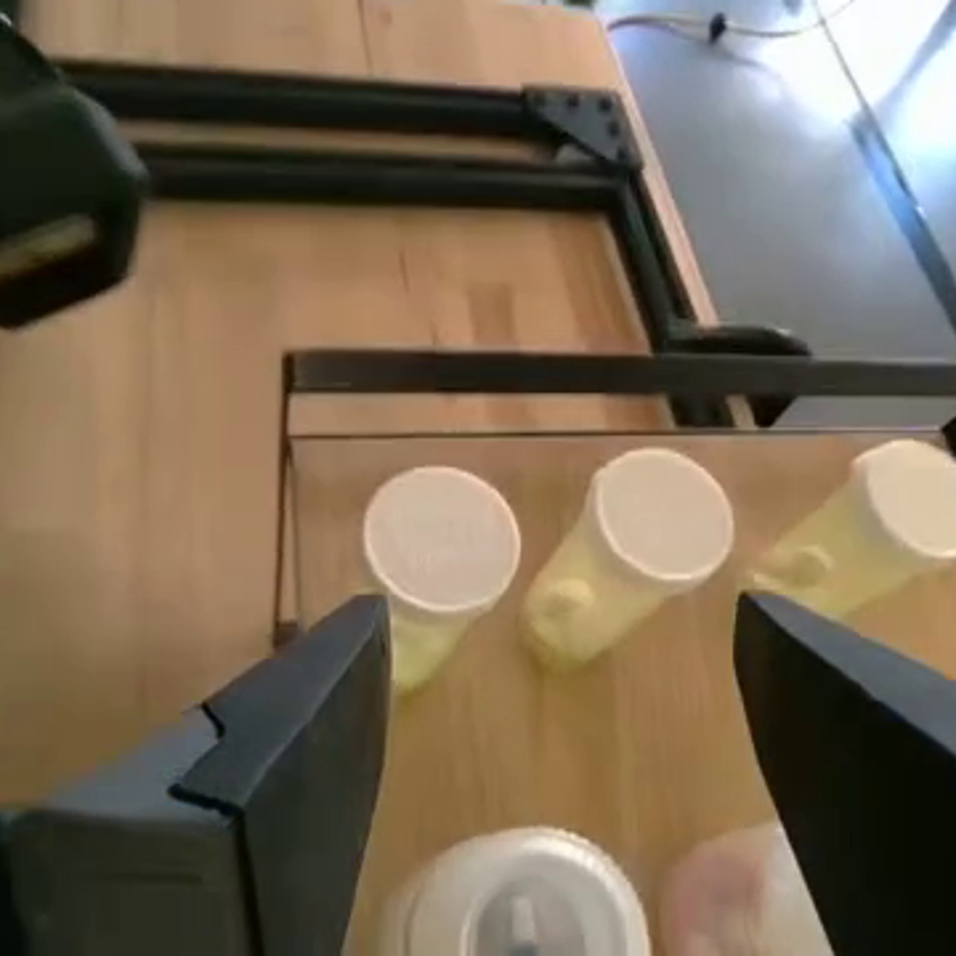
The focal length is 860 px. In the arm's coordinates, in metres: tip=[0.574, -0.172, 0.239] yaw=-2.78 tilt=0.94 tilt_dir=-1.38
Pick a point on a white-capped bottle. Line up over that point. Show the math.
White-capped bottle: pixel (519, 893)
Spot straight below the gripper: (447, 781)
Offset right in the picture ≈ 0.001 m
Offset up in the picture ≈ -0.027 m
Picture right, in the arm's axes = (cos(yaw), sin(yaw)) = (cos(-2.78), sin(-2.78)) = (-0.935, -0.354)
Picture up, in the arm's axes = (-sin(yaw), cos(yaw)) = (0.354, -0.935)
Move = offset right · picture right + offset up · picture up = 0.001 · (-0.935, -0.354) + (-0.027) · (0.354, -0.935) = (-0.010, 0.025) m
New position = tip + move = (0.574, -0.172) + (-0.010, 0.025) = (0.564, -0.147) m
Length of the move = √((-0.010)² + 0.025²) = 0.027 m
Lined up to begin with (within 0.02 m)? 0.027 ≥ 0.02, so no
